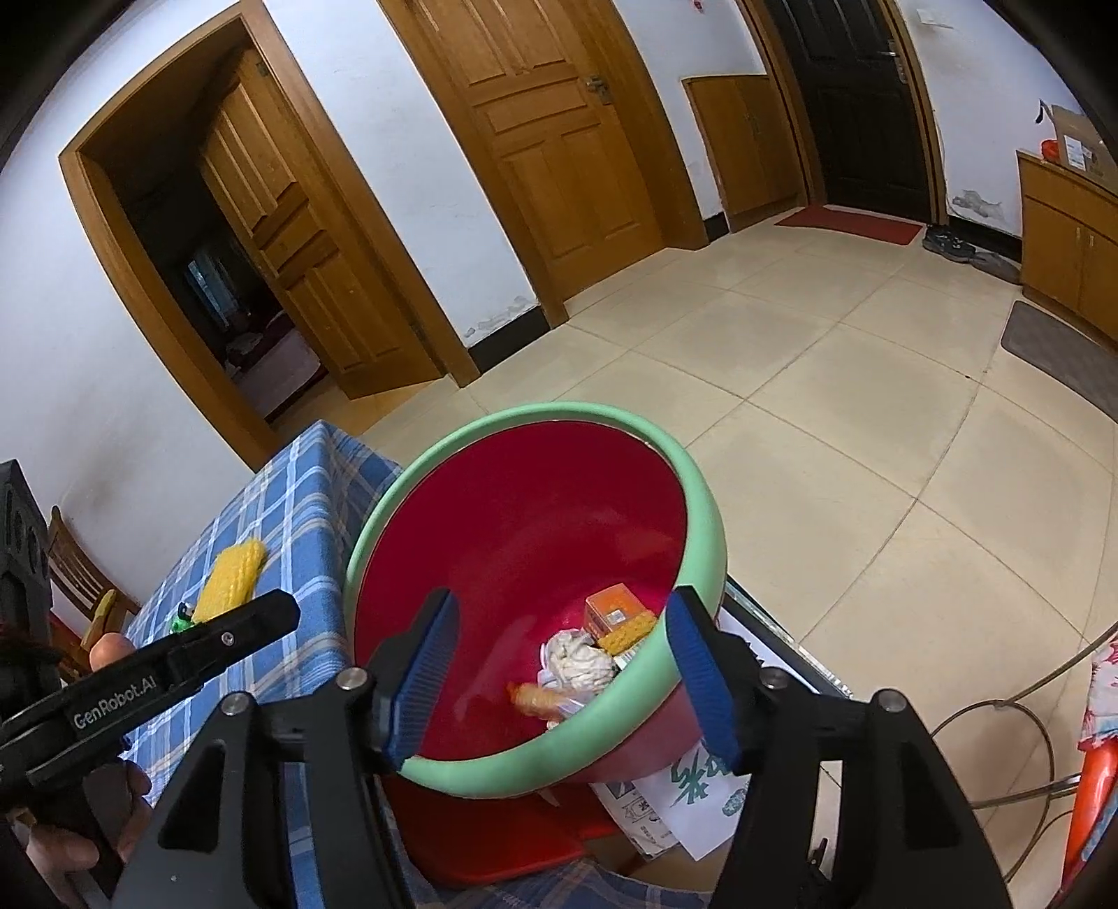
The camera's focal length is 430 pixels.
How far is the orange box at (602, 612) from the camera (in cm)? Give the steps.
True size: about 5.6 cm
Opposite edges: (583, 625), (632, 593)
Size in the image = sqrt((632 - 583)^2 + (625 - 593)^2) = 59 px
Distance from the camera = focal length * true size / size in the image = 430 * 5.6 / 59 = 40.8 cm
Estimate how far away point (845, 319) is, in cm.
105.0
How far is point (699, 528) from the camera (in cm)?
17.2
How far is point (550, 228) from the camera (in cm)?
166.4
